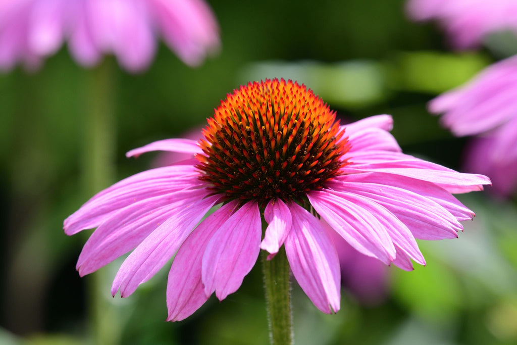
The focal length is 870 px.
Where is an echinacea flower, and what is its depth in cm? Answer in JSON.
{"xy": [278, 188], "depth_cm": 18.7}
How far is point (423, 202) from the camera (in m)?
0.173
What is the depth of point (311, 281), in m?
0.161
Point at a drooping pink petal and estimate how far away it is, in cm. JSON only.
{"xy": [417, 170], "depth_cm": 18.3}
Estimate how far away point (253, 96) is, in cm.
20.2
